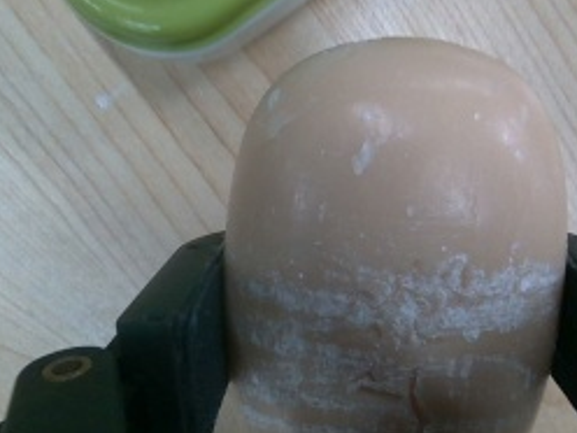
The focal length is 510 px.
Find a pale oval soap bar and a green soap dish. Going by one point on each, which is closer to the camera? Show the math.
Pale oval soap bar: at (396, 236), depth ≈ 6.7 cm
Green soap dish: at (189, 15), depth ≈ 9.2 cm
Compare the depths: 6.7 < 9.2
Answer: pale oval soap bar
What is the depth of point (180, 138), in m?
0.131
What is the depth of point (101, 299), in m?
0.140
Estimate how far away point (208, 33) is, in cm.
9.5
